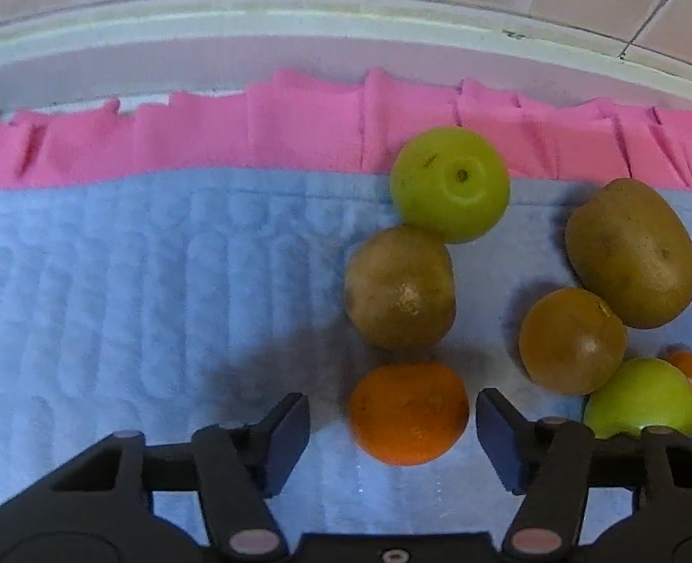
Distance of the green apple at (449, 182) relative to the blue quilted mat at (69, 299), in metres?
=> 0.142 m
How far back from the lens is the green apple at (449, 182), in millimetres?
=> 162 mm
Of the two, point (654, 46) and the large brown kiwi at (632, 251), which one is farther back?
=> point (654, 46)
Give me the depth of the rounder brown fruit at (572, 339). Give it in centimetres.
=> 16.0 cm
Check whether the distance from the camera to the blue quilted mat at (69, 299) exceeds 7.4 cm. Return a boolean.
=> true
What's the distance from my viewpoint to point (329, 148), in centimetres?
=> 19.8 cm
